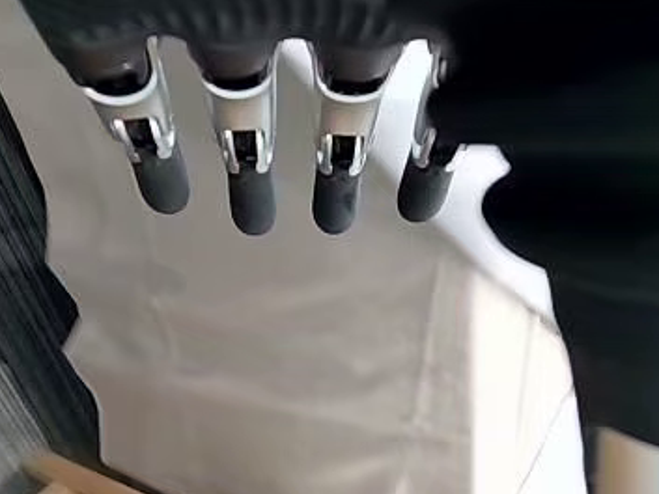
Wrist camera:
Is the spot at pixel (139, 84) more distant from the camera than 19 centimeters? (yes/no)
No.
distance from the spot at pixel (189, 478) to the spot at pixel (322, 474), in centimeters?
Estimated: 17.5 centimeters.
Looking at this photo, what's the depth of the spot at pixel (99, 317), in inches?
About 19.9 inches from the camera.
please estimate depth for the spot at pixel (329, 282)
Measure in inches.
Estimated at 15.0 inches.
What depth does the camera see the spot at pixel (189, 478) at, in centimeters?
57.2 centimeters or so.
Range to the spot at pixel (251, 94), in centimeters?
Somewhere near 12.6 centimeters.
